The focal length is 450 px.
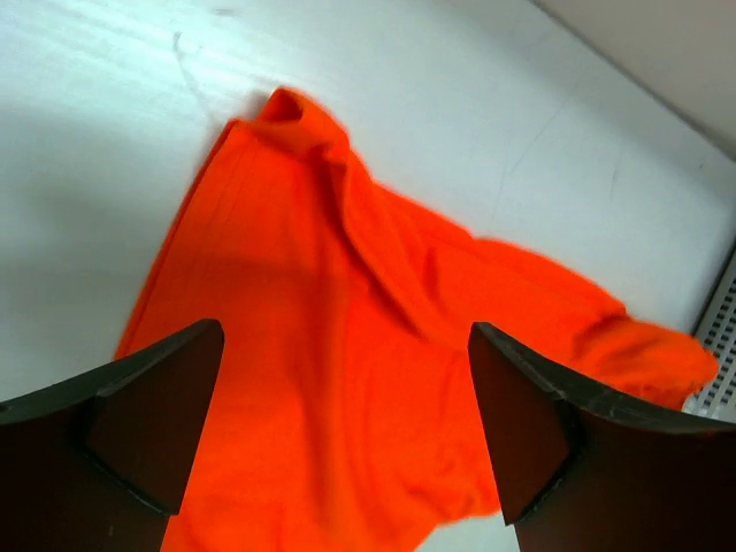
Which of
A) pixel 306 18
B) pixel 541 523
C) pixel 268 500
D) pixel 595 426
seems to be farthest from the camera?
pixel 268 500

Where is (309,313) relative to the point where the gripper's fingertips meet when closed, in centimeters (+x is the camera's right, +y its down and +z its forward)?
(-2.3, 0.2, 10.7)

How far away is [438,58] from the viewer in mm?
247

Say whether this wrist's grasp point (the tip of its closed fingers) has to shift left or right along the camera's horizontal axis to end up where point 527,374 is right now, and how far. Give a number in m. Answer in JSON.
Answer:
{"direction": "right", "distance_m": 0.042}

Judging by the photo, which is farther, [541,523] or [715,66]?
[715,66]

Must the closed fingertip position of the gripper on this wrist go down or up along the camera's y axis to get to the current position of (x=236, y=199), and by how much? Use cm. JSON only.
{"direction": "up", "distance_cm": 5.6}

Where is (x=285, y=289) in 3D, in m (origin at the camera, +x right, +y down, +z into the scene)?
(-0.040, 0.005, 0.246)

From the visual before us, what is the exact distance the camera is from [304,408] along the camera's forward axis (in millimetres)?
269

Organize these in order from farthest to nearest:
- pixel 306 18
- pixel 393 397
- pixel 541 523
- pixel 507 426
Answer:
pixel 393 397
pixel 306 18
pixel 507 426
pixel 541 523

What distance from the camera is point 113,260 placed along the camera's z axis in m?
0.204

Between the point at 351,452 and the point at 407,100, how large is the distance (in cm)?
22.0

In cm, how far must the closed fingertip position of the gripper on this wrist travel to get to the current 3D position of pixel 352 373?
14.1

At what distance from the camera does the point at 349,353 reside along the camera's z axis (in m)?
0.279

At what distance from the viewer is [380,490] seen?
312 millimetres

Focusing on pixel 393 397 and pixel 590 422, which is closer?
pixel 590 422

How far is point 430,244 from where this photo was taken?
0.283 metres

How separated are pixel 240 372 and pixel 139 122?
0.133 meters

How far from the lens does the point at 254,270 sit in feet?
0.769

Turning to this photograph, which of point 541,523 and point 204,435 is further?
point 204,435

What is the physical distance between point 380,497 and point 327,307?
0.489ft

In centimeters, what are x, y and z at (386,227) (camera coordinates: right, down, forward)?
(1.5, -3.0, 25.2)

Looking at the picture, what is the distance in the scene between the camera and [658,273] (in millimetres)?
436

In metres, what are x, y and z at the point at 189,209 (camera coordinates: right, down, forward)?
(-0.079, -0.033, 0.210)

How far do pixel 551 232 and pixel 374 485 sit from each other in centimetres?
22.4

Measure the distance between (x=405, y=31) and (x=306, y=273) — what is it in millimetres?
137

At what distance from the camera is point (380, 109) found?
0.790 ft

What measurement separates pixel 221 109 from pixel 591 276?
325 millimetres
